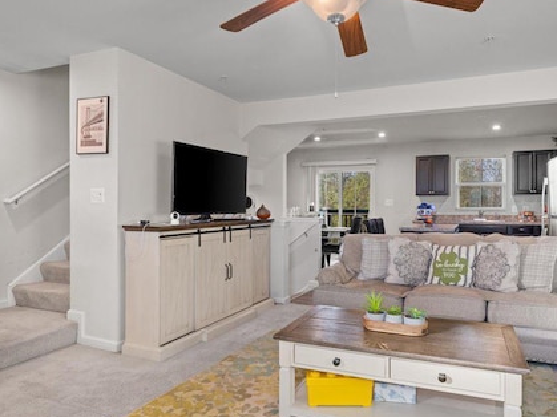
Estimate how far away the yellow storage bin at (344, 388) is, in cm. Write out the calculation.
Edge pixels: (306, 388), (373, 389)
Real span ≈ 36.3 cm
Span in pixels = √((373 - 306)² + (389 - 388)²) = 67 px
Focal length ≈ 400 px
Distance from the camera = focal length × real span / span in pixels = 400 × 36.3 / 67 = 216.7 cm
